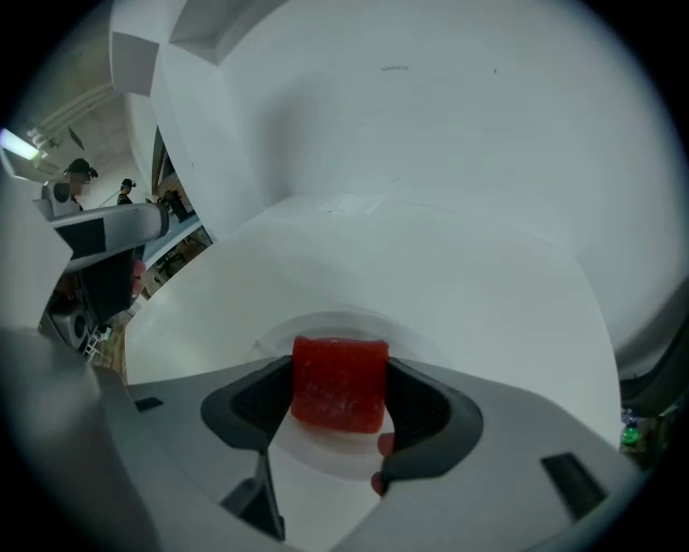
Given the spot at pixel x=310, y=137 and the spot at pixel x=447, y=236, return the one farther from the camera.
the spot at pixel x=310, y=137
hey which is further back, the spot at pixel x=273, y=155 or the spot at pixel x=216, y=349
the spot at pixel x=273, y=155
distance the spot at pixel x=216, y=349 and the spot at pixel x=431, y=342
0.241m
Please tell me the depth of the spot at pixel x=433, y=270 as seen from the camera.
0.193m
